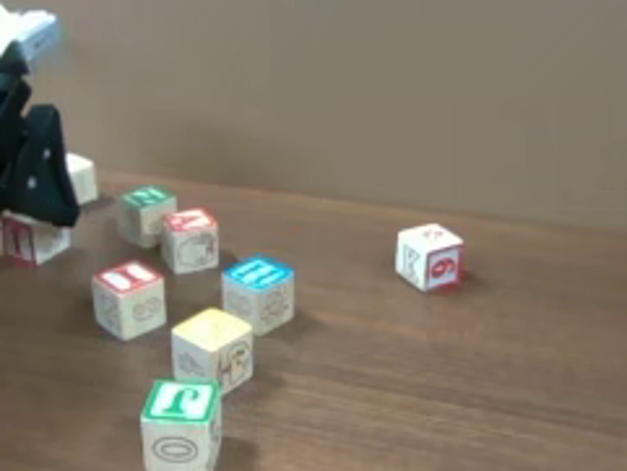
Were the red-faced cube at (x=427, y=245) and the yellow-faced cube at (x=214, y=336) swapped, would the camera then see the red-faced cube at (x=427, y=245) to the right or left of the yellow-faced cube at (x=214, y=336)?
Left.
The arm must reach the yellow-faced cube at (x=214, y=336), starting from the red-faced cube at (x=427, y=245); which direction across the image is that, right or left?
Left.
